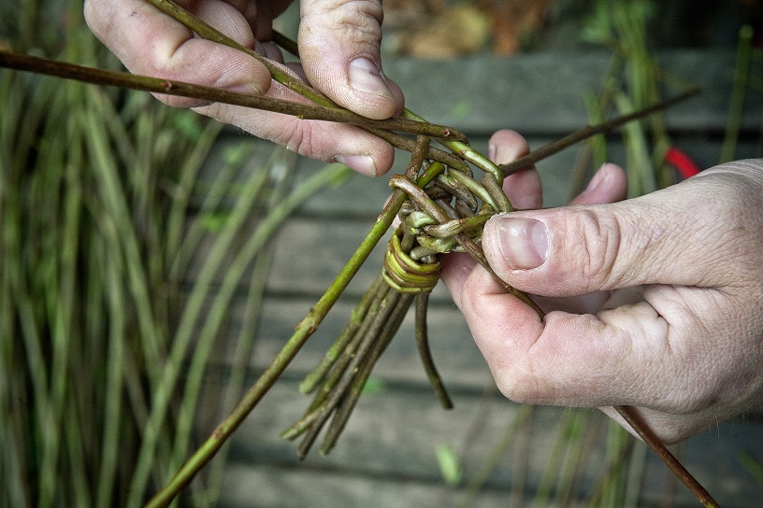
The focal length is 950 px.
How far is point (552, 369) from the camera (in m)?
0.24
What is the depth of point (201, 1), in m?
0.27
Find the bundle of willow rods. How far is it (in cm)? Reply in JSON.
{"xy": [398, 285], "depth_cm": 24.6}
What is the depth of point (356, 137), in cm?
26.4
